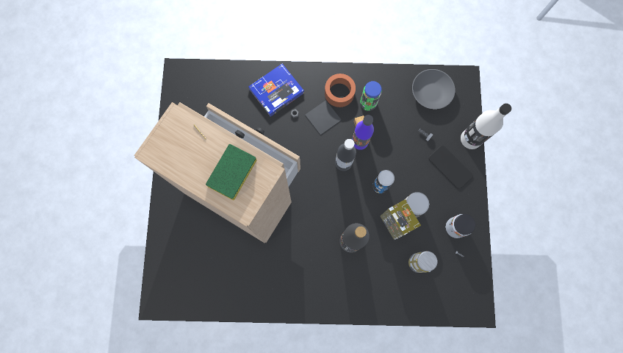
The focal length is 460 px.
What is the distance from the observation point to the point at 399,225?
55.93 inches

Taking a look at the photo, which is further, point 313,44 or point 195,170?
point 313,44

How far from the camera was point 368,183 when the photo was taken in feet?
5.304

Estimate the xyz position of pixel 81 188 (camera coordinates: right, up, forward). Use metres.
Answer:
(-1.170, -0.062, 2.358)

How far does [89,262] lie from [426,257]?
1.682 m

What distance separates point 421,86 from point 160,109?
948mm

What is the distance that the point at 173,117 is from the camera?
3.795 feet

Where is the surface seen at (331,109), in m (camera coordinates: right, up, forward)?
(0.073, 0.242, 1.673)

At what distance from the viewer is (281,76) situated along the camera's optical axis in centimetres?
167.4

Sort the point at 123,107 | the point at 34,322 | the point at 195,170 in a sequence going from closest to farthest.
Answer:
the point at 195,170
the point at 34,322
the point at 123,107

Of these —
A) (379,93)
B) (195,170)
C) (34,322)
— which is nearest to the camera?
(195,170)

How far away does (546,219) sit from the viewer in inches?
92.28

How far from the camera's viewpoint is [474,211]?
159.8cm

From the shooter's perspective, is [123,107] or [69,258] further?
[123,107]

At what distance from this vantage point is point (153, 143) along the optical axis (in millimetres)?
1141

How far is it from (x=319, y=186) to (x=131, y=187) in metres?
1.205

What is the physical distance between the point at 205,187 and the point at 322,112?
0.675 meters

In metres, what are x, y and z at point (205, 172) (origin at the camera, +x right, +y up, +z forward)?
(-0.258, 0.010, 1.126)

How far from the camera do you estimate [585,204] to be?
236.3 cm

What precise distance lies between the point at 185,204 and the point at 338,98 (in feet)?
2.118

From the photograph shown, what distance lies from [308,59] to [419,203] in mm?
1315

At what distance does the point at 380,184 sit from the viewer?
149.9 centimetres
